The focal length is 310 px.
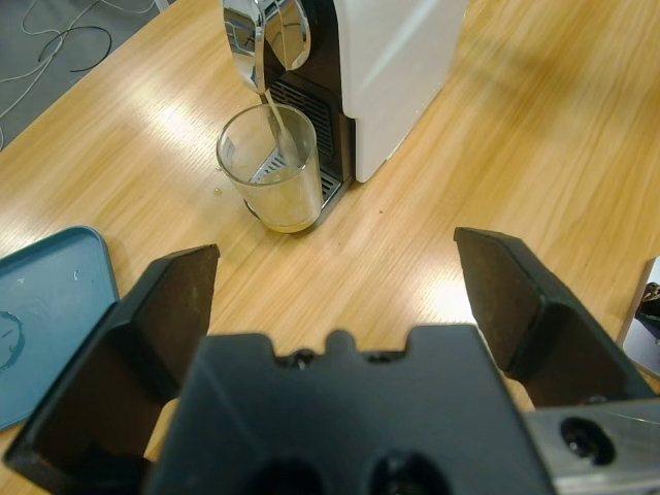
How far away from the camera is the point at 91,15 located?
165.2 cm

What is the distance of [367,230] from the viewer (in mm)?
313

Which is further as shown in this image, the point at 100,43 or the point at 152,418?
the point at 100,43

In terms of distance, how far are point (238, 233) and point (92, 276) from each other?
0.506 ft

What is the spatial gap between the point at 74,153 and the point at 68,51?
1.93 metres

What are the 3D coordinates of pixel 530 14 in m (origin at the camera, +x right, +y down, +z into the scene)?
(0.261, -0.341, 0.402)

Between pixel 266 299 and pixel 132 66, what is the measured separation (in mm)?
385

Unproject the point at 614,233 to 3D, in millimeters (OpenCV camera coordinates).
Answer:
(272, -33, 296)

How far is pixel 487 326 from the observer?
0.320 feet

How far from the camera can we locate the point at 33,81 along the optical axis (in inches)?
59.39

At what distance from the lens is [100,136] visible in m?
0.37

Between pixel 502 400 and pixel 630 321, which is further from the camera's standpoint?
pixel 630 321

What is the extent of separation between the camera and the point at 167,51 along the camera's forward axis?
1.357 ft

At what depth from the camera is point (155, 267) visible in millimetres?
89

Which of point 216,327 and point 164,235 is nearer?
point 216,327

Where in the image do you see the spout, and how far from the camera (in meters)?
[262, 41], 0.168 meters

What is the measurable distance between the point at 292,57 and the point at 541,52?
0.38 m

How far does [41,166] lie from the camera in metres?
0.36
